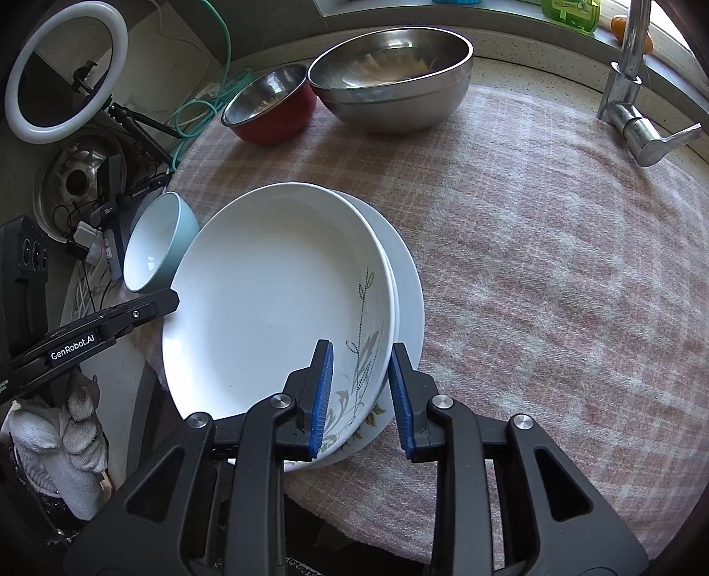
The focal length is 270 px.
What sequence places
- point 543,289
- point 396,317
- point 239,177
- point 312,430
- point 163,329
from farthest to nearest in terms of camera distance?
1. point 239,177
2. point 163,329
3. point 543,289
4. point 396,317
5. point 312,430

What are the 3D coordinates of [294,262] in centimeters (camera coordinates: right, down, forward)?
(-4.0, -1.2, 17.5)

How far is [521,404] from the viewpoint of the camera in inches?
5.23

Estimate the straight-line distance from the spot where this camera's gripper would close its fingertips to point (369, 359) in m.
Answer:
0.006

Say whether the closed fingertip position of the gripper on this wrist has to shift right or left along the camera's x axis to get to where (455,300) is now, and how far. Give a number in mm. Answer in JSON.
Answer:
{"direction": "right", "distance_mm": 62}

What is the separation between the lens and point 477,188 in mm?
179

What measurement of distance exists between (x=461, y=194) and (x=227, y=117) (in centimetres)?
26.1

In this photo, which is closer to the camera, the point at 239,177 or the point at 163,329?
the point at 163,329

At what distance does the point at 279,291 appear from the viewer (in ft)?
0.575

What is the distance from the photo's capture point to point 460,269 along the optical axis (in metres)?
0.170

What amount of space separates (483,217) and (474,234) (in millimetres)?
15

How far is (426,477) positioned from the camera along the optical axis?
0.451 ft

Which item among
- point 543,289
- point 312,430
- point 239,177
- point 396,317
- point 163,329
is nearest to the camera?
point 312,430

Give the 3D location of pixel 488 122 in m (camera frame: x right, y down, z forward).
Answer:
(0.120, -0.145, 0.198)

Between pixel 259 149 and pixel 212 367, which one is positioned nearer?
pixel 212 367

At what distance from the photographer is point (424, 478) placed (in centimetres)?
13.8

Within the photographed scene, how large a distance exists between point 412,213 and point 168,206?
24.9 cm

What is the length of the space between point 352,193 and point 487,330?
0.476 ft

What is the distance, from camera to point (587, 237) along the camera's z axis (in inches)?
5.63

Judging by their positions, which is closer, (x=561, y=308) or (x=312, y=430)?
(x=312, y=430)

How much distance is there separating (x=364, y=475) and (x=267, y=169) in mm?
289

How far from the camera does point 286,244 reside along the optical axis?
17.9 centimetres

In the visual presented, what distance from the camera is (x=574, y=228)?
0.148 meters

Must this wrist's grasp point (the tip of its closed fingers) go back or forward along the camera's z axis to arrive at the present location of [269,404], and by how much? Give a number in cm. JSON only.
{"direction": "back", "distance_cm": 5.5}

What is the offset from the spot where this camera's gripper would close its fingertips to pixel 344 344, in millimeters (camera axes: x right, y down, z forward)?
(-8, -2, 18)

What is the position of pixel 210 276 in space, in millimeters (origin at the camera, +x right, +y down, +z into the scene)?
(-114, -4, 191)

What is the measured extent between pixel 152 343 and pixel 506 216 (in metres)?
0.380
